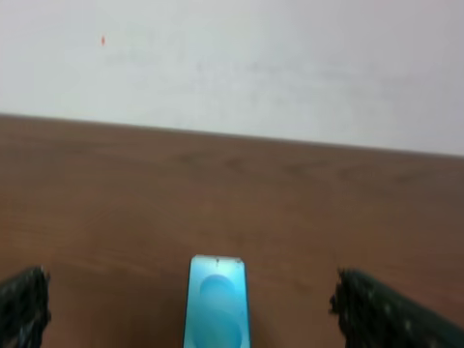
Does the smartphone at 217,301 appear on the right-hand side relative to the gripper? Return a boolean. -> true
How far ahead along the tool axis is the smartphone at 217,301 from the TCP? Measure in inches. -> 7.1
